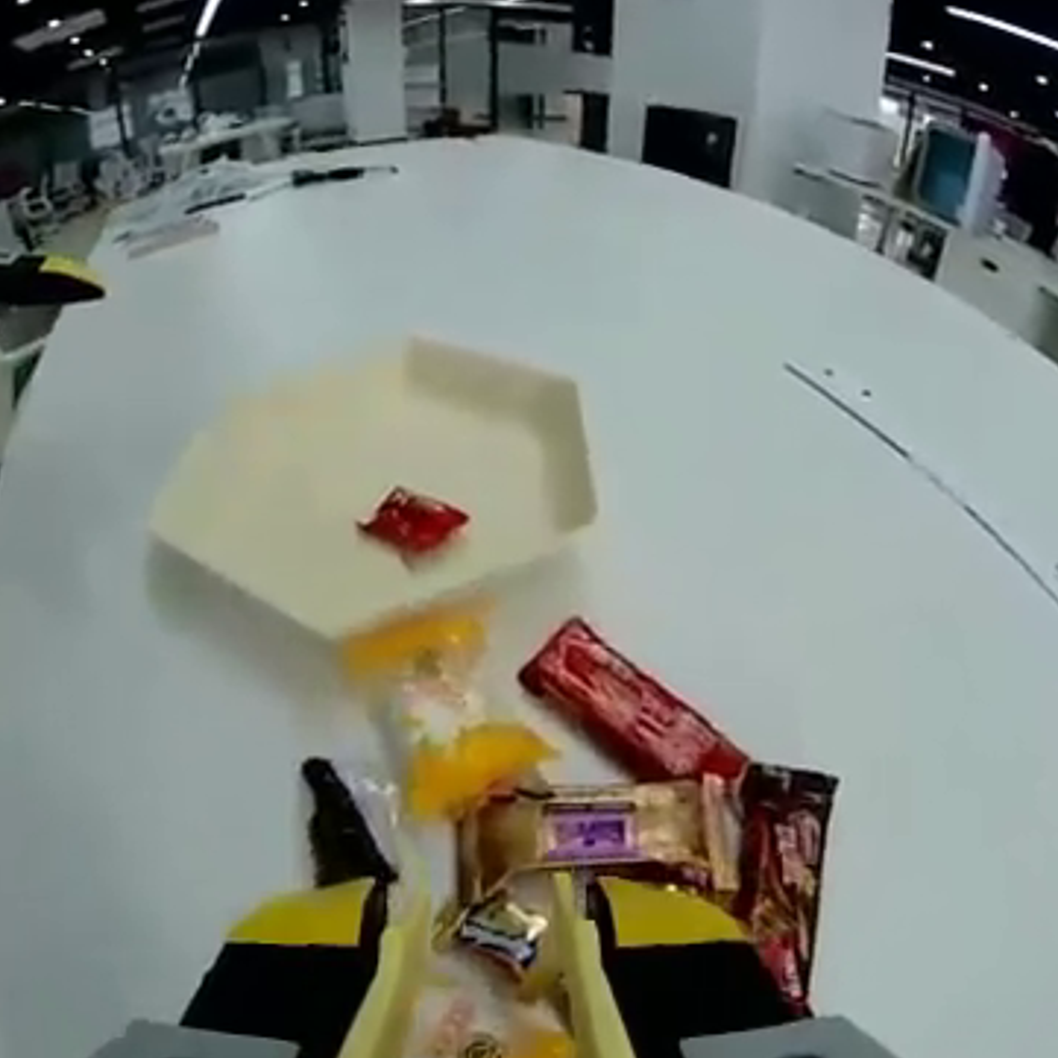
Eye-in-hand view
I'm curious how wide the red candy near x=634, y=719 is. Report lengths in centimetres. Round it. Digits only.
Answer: 3
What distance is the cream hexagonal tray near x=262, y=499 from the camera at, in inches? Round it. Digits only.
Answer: 12
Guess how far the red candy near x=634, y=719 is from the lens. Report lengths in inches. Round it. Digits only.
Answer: 8
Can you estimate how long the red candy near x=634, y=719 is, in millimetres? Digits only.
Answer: 72
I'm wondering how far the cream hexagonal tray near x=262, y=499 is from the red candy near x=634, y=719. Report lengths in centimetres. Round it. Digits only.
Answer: 21
